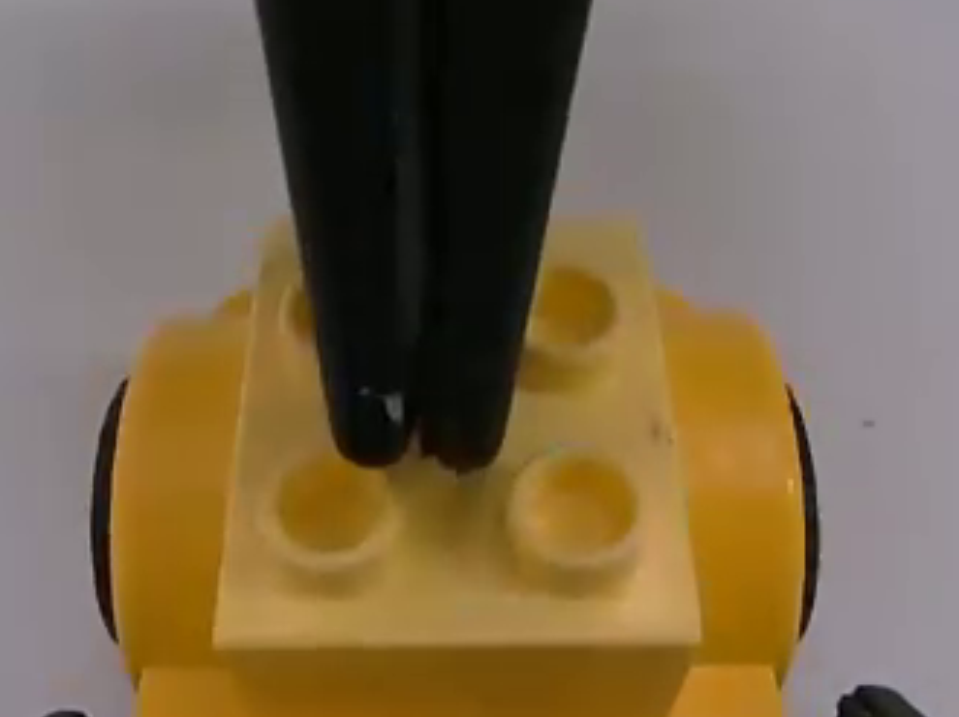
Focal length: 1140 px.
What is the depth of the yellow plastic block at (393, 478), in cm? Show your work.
True size ≈ 3.2 cm
Edge pixels: (233, 478), (678, 478)
Apparent size = 678 - 233 = 445 px
Depth = focal length * true size / apparent size = 1140 * 3.2 / 445 = 8.2 cm
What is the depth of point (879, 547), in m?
0.12
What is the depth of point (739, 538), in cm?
9.2
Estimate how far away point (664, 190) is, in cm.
15.5
